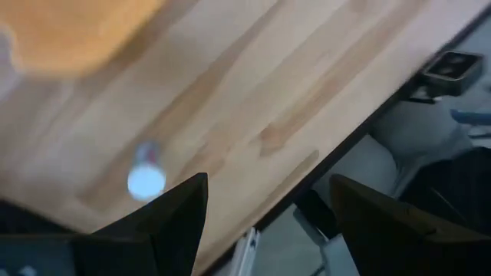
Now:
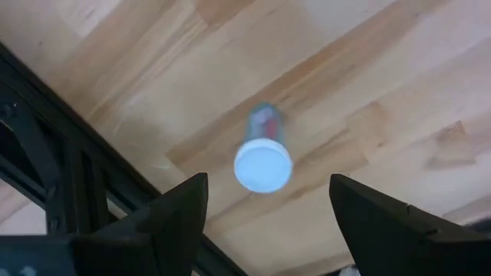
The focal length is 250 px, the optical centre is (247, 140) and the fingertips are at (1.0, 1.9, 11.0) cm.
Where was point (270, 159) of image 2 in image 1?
[150, 177]
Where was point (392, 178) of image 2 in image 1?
[244, 167]
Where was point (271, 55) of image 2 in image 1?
[139, 110]
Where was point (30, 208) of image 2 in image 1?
out of view
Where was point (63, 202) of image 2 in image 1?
out of view
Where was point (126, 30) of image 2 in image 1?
[18, 115]
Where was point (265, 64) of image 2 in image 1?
[137, 116]
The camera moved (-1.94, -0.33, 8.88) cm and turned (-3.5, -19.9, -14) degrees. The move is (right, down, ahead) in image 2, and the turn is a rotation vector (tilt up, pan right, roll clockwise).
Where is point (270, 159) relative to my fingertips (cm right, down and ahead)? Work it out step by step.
Same point in image 1: (150, 177)
Lens distortion: small
Corrected for the turn = (150, 177) rotated by (3.5, 19.9, 14) degrees = (237, 147)
Parallax in x = 237 - 270 = -33 px
Pixels from centre = 237 - 247 = -10 px
Depth = (focal length * move right - pixels from centre * move ahead) / parallax = (250 * (-1.94) - (-10) * 8.88) / (-33) = (-485 - (-88.8)) / (-33) = -396.2 / (-33) = 12.0 cm
Right of the camera = (x - centre x) * depth / focal length = (270 - 247) * 12.0 / 250 = 1.1 cm
Down from the camera = (y - centre y) * depth / focal length = (159 - 140) * 12.0 / 250 = 0.9 cm
Offset = (right, down, depth) - fingertips = (1.1, 0.9, 12.0) - (1.0, 1.9, 11.0) = (0.1, -1.0, 1.0) cm
Would the fingertips close on that exact spot? maybe
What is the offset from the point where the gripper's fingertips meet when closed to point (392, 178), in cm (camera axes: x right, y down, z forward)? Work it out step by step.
Same point in image 1: (244, 167)
Lens distortion: small
Corrected for the turn = (244, 167) rotated by (3.5, 19.9, 14) degrees = (328, 162)
Parallax in x = 328 - 392 = -64 px
Pixels from centre = 328 - 247 = 81 px
Depth = (focal length * move right - pixels from centre * move ahead) / parallax = (250 * (-1.94) - 81 * 8.88) / (-64) = (-485 - 719.28) / (-64) = -1204.28 / (-64) = 18.8 cm
Right of the camera = (x - centre x) * depth / focal length = (392 - 247) * 18.8 / 250 = 10.9 cm
Down from the camera = (y - centre y) * depth / focal length = (178 - 140) * 18.8 / 250 = 2.9 cm
Offset = (right, down, depth) - fingertips = (10.9, 2.9, 18.8) - (1.0, 1.9, 11.0) = (9.9, 1.0, 7.8) cm
Would the fingertips close on that exact spot? no
